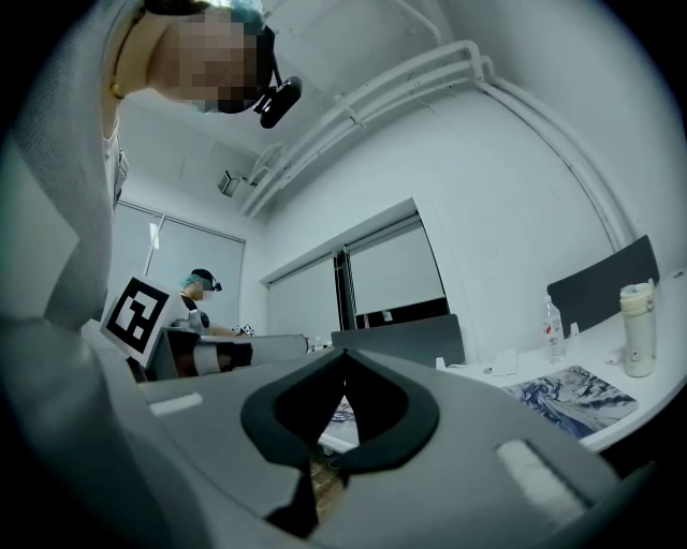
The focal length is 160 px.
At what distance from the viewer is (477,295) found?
26.54 inches

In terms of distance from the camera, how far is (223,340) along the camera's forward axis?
101 mm

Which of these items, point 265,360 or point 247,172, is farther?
point 247,172

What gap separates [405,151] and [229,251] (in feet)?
7.707

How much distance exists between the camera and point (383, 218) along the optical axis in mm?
1173

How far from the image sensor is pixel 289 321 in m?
1.751

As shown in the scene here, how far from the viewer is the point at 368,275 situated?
130.6 centimetres

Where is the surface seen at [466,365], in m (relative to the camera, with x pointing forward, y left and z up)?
(0.584, -0.551, -0.434)

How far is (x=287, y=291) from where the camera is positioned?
1895mm

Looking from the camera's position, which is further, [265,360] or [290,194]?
[290,194]

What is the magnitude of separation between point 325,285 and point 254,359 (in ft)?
4.665

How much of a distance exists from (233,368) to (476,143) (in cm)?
150.9

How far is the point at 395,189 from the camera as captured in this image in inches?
42.65

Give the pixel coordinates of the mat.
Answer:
(568, 392)

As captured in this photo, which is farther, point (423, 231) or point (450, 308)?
point (423, 231)

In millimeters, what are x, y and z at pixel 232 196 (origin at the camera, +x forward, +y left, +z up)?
(2084, 1786, 1166)

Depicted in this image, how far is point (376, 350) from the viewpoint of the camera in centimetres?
86.3

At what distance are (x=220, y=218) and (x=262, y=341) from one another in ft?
8.572
